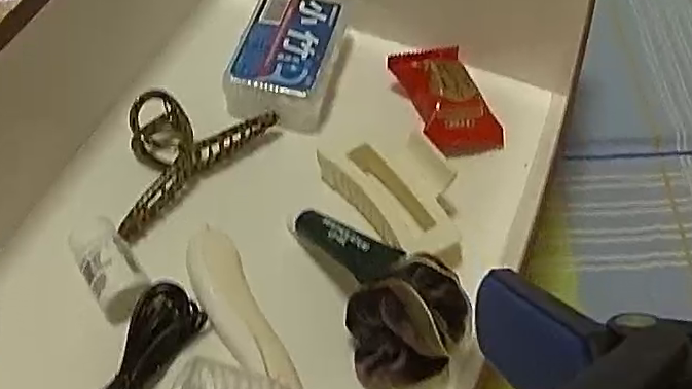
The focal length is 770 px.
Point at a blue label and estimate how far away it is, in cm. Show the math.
Pixel: (286, 43)
Endpoints: (246, 31), (327, 51)
Apparent size = √((327 - 246)² + (51 - 31)²) = 83 px
True size ≈ 4.9 cm
Distance = focal length × true size / apparent size = 770 × 4.9 / 83 = 45.5 cm
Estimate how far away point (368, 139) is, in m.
0.401
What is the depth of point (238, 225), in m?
0.397
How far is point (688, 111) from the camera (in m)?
0.427
